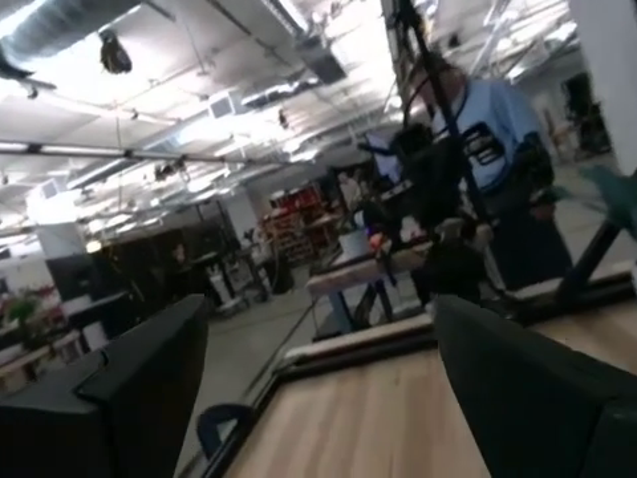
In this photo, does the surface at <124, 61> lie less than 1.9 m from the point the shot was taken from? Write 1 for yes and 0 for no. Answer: 0
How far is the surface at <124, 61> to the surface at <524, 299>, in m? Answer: 3.78 m.
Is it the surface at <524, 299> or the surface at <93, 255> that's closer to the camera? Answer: The surface at <524, 299>.
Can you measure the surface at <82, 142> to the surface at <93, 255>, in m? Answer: 1.23 m.
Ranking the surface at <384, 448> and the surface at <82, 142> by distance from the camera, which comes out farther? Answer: The surface at <82, 142>.
